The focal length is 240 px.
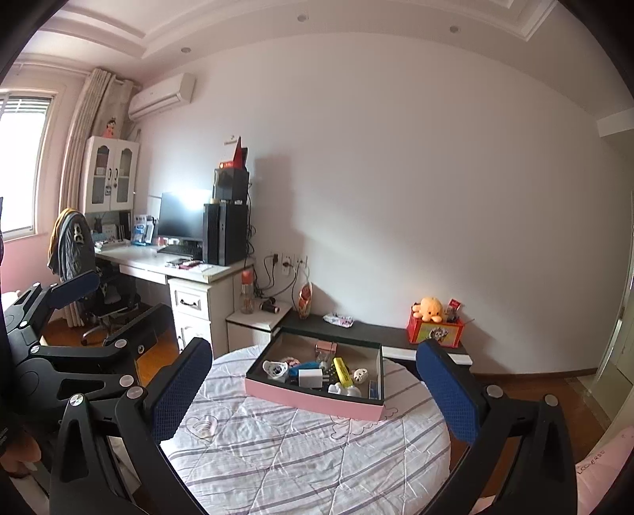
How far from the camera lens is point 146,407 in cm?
5.7

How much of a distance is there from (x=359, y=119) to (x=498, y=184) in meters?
1.01

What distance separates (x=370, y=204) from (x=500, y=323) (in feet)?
4.14

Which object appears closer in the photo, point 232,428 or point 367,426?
point 232,428

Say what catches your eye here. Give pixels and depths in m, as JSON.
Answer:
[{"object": "yellow marker", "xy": [342, 372], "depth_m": 0.513}, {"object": "pink box", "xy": [313, 397], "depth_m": 0.418}]

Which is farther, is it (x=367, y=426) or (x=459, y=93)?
(x=459, y=93)

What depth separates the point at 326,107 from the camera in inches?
53.32

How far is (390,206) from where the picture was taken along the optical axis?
1.40 m

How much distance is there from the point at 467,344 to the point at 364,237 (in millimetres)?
1071

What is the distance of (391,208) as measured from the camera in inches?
55.17

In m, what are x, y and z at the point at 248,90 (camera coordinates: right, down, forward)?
(-0.483, -1.374, 1.435)

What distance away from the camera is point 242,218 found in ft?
4.83

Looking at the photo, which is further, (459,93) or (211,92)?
(211,92)

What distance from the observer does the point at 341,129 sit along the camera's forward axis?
1.37 m

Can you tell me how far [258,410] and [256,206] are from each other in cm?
140.1

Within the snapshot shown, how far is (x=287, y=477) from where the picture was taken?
10.63 inches

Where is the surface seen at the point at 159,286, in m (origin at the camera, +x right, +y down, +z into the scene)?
(-1.426, 0.137, 1.968)

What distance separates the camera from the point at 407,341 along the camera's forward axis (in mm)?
1332
